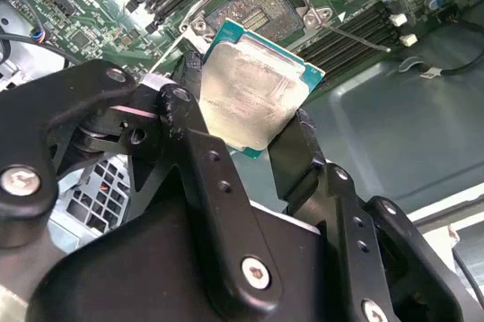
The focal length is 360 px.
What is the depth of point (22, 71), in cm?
32.0
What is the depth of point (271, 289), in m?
0.062
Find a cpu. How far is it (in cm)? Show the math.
Pixel: (252, 92)
Endpoints: (202, 66), (292, 117)
Apparent size = √((292 − 202)² + (117 − 66)²) = 103 px
Physical size ≈ 4.2 cm
Depth = focal length × physical size / apparent size = 360 × 4.2 / 103 = 14.7 cm
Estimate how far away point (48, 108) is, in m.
0.081
